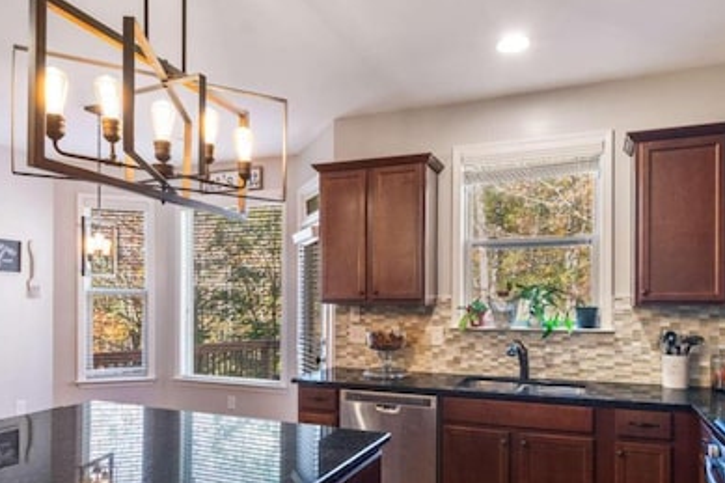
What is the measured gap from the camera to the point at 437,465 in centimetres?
304

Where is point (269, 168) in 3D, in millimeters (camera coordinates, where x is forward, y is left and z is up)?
(5262, 871, 661)

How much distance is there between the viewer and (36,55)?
144cm

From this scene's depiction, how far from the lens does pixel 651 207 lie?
306cm

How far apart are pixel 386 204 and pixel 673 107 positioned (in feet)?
6.08

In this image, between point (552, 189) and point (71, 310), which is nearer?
point (552, 189)

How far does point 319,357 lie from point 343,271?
114 cm

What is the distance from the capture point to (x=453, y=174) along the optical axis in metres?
3.88

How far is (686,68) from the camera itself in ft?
10.9

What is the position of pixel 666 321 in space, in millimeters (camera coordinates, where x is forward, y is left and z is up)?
(3230, -1855, -495)

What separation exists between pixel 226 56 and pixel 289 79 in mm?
439

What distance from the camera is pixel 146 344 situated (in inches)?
212

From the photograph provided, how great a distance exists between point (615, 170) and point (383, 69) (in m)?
1.59

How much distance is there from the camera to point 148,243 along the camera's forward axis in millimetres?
5476

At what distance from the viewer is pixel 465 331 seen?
12.1ft

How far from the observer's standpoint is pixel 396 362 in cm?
386

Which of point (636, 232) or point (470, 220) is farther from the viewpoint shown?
point (470, 220)

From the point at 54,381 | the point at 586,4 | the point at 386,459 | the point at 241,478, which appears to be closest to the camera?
the point at 241,478

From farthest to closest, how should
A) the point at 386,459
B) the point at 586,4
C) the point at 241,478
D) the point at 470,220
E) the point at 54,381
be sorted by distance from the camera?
the point at 54,381 → the point at 470,220 → the point at 386,459 → the point at 586,4 → the point at 241,478

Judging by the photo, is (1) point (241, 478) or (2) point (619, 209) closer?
(1) point (241, 478)

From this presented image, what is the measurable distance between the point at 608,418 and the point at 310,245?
2889 mm

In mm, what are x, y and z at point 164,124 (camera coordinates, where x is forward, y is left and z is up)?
(1895, 658, 383)

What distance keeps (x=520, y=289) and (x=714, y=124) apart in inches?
56.2
